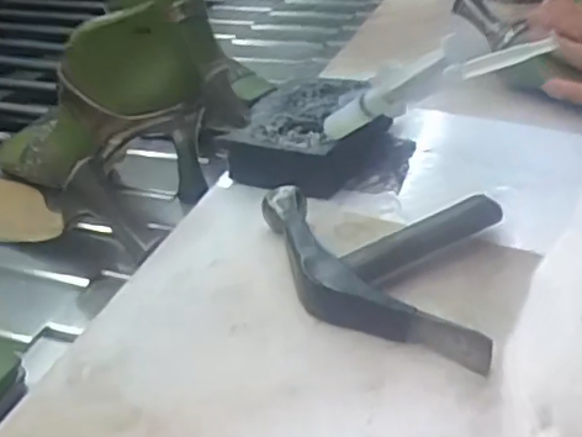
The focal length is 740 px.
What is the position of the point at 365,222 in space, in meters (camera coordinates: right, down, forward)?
(0.047, 0.003, 0.469)

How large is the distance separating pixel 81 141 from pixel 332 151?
234 millimetres

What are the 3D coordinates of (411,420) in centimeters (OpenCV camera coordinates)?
(5.3, 8.9, 33.0)

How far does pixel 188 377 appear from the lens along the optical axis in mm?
354

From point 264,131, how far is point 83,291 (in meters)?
0.168

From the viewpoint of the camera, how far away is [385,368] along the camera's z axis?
0.358 metres

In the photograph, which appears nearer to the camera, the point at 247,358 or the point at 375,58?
the point at 247,358

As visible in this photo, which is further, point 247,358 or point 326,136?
point 326,136

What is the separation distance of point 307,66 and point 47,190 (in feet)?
1.195

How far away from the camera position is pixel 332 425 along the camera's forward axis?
1.083 feet

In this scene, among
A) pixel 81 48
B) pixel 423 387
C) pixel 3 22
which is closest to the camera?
pixel 423 387

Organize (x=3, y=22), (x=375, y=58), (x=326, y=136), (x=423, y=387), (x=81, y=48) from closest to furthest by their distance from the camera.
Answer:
(x=423, y=387), (x=326, y=136), (x=81, y=48), (x=375, y=58), (x=3, y=22)

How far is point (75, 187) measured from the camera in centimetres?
52.6

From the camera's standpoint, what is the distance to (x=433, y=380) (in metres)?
0.351

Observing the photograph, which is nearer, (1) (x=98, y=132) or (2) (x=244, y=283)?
(2) (x=244, y=283)

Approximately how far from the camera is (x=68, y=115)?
23.74 inches

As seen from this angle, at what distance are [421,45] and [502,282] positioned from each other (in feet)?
1.506

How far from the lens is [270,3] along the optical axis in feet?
3.747

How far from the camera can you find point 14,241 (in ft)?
1.859

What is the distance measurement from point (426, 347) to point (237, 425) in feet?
0.330

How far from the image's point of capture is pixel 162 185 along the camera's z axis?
646 mm

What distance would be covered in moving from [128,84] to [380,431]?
1.195 feet

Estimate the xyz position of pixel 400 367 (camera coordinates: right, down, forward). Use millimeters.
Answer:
(53, 72, 360)
